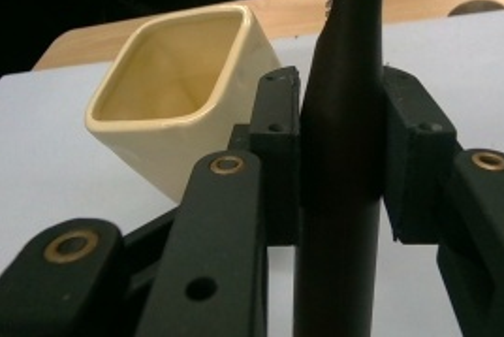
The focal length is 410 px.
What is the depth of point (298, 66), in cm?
34.3
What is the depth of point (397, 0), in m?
0.39
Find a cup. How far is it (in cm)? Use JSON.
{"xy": [172, 98], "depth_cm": 26.2}
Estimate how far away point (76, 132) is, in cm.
38.5
